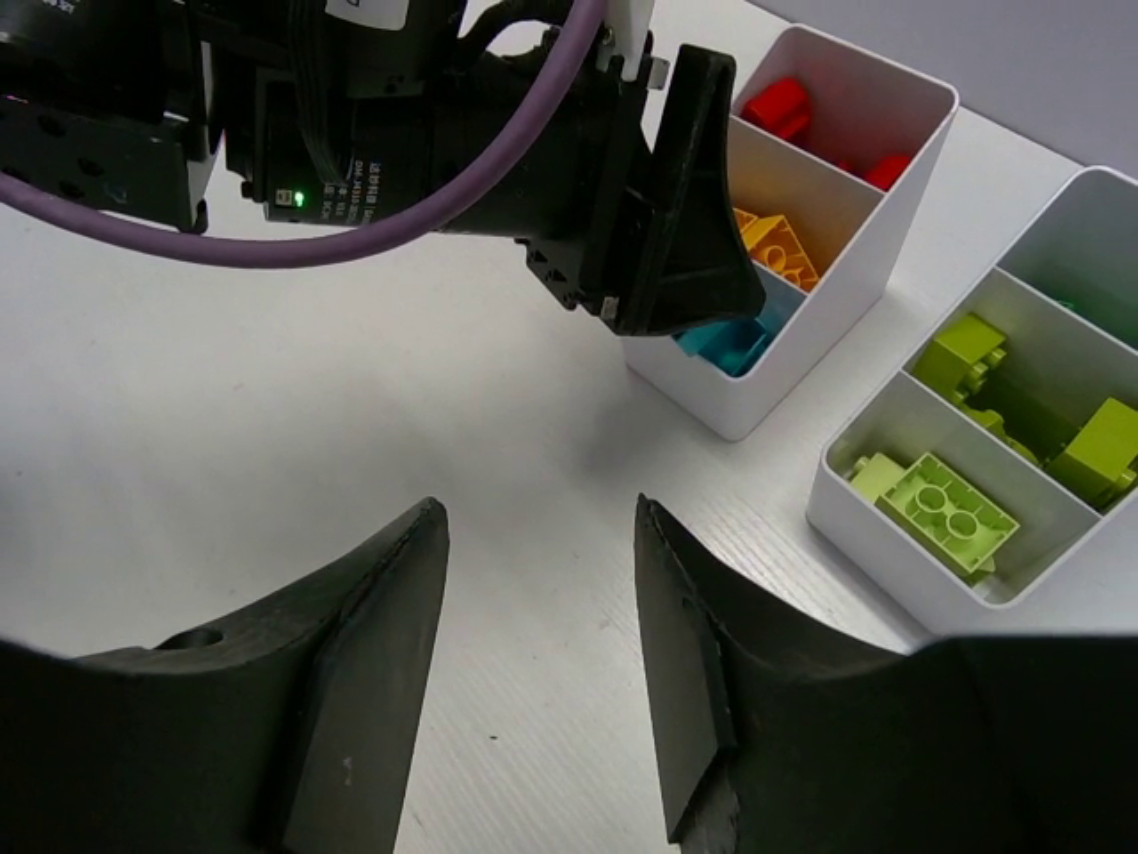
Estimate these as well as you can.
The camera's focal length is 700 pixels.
> Which vertical edge of the picture, left or right, is furthest from the red lego located at (776, 111)?
A) right B) left
B) left
> Packing a shelf left to right in the order shown in the photo, does the small lime-green studded plastic brick located at (953, 365) go in before or after the red lego located at (776, 111)?
A) after B) before
A) after
